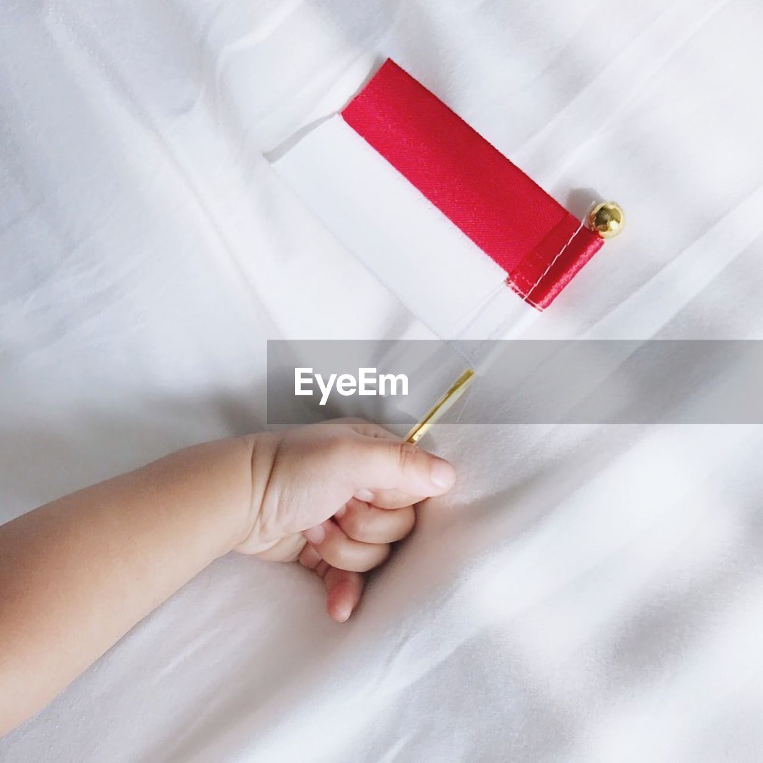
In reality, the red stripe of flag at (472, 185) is 0.8 inches wide.
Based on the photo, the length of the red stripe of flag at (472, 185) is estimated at 2.8 inches.
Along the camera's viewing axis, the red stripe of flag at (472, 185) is 12.1 inches out.
